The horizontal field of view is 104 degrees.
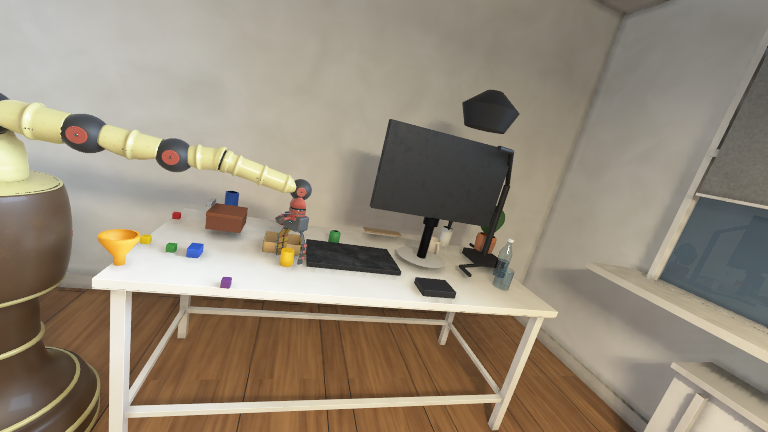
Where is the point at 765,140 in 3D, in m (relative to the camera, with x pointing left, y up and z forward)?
(-1.795, 0.355, 1.428)

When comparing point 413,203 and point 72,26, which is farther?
point 72,26

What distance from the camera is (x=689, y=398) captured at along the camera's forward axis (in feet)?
4.696

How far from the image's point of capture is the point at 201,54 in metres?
1.743

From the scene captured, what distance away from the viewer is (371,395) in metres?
1.624

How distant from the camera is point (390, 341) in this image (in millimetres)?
2095

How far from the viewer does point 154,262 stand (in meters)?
1.026

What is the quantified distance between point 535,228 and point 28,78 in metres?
3.514

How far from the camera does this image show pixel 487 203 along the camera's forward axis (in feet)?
5.178

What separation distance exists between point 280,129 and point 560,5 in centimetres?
216.6

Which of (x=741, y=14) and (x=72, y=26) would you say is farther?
(x=741, y=14)

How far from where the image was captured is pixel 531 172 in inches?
99.83

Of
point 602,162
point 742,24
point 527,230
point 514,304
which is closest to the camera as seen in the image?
point 514,304

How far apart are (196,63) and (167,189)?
0.780 m

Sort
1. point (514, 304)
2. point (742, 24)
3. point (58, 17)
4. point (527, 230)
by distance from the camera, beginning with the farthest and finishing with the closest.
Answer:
point (527, 230) → point (742, 24) → point (58, 17) → point (514, 304)

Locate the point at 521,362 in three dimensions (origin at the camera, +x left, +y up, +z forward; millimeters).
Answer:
(-673, -717, 1486)

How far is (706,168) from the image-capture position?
164.1cm

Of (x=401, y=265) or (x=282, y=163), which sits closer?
(x=401, y=265)

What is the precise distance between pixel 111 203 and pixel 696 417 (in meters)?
3.287

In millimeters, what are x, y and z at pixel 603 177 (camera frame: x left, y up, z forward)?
(-1650, 289, 2282)

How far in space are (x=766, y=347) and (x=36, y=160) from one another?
3.583 meters

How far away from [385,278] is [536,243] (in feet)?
6.606

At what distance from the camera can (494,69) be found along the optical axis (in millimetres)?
2196
